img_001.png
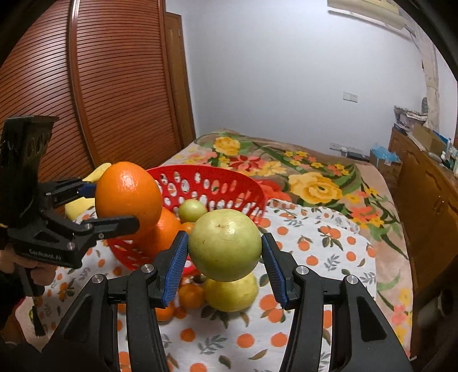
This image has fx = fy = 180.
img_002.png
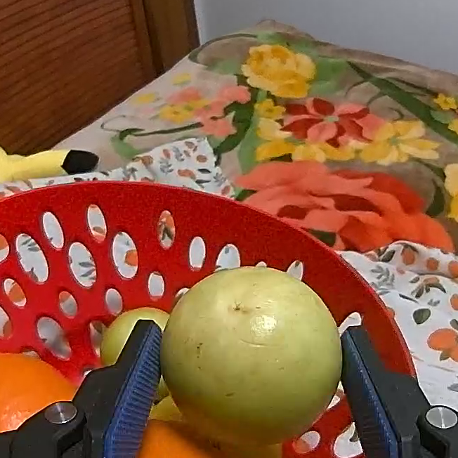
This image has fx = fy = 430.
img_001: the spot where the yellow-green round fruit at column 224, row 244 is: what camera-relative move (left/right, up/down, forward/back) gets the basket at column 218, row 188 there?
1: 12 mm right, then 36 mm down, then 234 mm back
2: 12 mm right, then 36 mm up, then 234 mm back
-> 1
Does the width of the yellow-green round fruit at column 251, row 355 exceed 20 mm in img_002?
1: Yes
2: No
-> 1
